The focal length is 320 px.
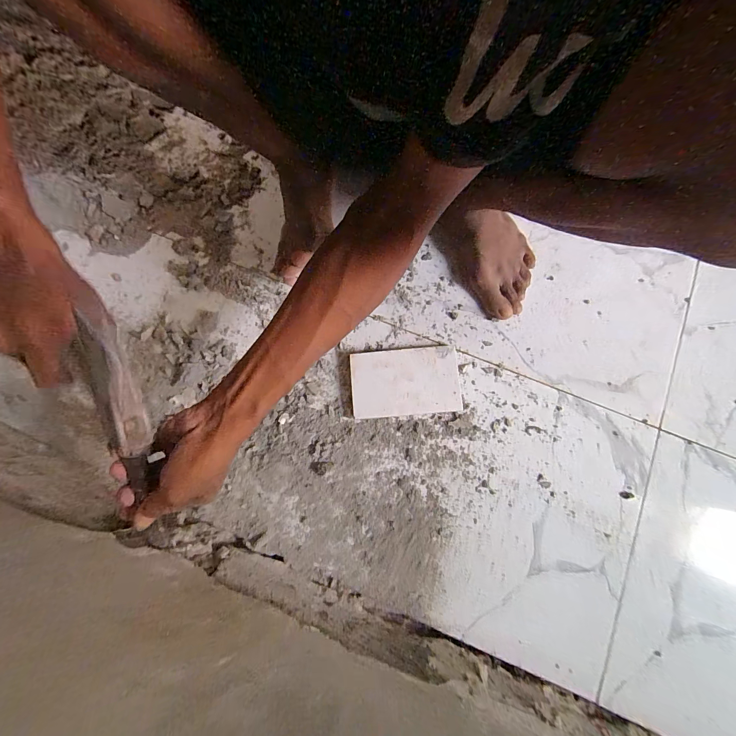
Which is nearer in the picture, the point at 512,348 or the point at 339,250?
the point at 339,250

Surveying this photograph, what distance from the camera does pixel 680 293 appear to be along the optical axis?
0.450m

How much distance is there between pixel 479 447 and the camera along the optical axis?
0.420 m

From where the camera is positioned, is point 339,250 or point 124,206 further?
point 124,206

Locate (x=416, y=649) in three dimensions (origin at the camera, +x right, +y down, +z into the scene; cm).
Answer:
(5.1, 29.6, 33.7)

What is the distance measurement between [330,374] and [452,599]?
12.38 inches

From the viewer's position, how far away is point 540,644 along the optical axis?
372mm

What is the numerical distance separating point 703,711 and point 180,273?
3.026ft

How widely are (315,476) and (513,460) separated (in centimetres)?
25.7

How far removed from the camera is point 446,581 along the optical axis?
390mm

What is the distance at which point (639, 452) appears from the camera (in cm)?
41.2

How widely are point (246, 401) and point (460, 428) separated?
277 mm

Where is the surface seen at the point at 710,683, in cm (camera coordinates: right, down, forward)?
(43.4, 40.0, 40.6)

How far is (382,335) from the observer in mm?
454

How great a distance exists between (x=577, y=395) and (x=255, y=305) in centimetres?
46.3

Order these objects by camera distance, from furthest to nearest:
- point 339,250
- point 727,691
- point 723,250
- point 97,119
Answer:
point 97,119, point 727,691, point 339,250, point 723,250

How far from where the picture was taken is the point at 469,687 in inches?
11.82

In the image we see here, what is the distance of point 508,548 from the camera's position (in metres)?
0.394

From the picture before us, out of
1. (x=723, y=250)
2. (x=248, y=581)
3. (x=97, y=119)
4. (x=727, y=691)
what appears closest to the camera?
(x=723, y=250)

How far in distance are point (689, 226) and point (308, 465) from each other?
0.412m

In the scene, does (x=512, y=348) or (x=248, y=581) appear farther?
(x=512, y=348)

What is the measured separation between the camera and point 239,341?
0.458 meters

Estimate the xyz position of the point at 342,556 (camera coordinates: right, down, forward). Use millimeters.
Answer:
(-32, 233, 398)
